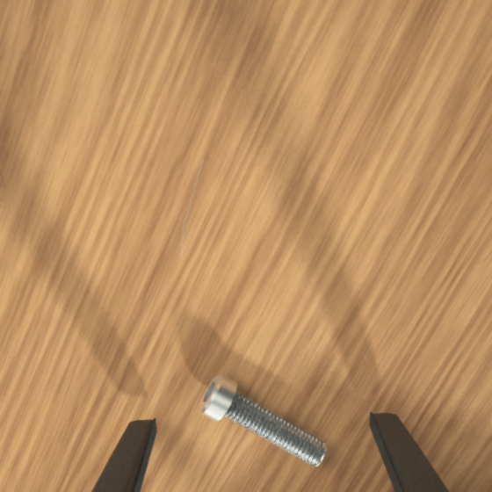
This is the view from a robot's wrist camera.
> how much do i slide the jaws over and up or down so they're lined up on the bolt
0.1 cm to the left / 0.4 cm up
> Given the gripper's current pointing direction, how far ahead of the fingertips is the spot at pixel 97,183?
About 0.8 cm
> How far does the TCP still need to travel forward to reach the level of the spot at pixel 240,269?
About 0.7 cm
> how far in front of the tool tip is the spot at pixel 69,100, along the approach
About 0.9 cm
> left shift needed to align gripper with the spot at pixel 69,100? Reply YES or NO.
YES
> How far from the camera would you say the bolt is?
About 13.0 cm
